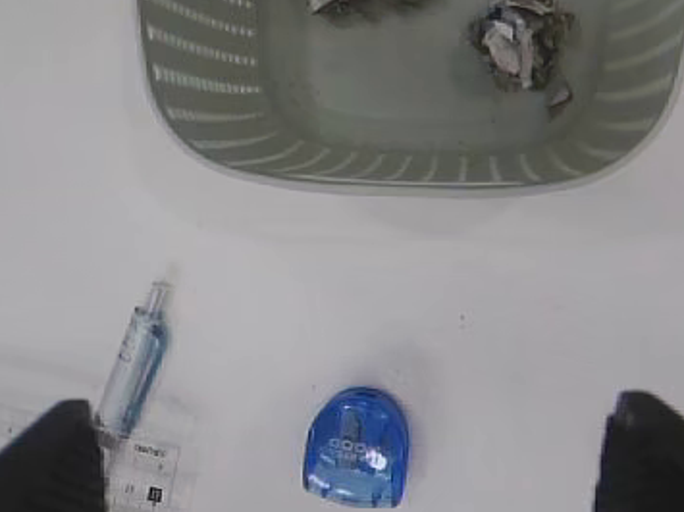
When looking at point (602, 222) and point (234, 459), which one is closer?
point (602, 222)

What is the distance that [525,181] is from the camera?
0.833 feet

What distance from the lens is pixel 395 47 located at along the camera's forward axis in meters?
0.34

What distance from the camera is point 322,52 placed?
0.35m

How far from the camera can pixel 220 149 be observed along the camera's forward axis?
0.28 metres

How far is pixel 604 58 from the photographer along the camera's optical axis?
12.67 inches

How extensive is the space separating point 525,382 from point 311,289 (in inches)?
3.36

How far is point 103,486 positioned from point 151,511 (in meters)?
0.26

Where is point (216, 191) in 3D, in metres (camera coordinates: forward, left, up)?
(0.359, 0.048, 0.025)

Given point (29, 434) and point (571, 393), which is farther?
point (571, 393)

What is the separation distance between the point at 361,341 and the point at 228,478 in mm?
73

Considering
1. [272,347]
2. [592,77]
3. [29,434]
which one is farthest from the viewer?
[272,347]

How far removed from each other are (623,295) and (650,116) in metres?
0.10

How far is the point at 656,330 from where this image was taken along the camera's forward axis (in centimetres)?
33.4

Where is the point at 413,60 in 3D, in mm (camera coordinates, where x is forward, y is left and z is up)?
(341, -26, 71)

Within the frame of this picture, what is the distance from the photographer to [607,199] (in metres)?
0.34

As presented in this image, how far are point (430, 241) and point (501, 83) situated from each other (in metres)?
0.06

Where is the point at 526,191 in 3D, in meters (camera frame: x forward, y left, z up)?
(0.245, -0.048, 0.017)

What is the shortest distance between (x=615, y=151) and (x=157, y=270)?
184 millimetres

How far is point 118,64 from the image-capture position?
0.36 metres

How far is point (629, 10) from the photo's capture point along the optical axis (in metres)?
0.31

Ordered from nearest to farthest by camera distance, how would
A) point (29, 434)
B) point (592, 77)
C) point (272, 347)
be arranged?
1. point (29, 434)
2. point (592, 77)
3. point (272, 347)
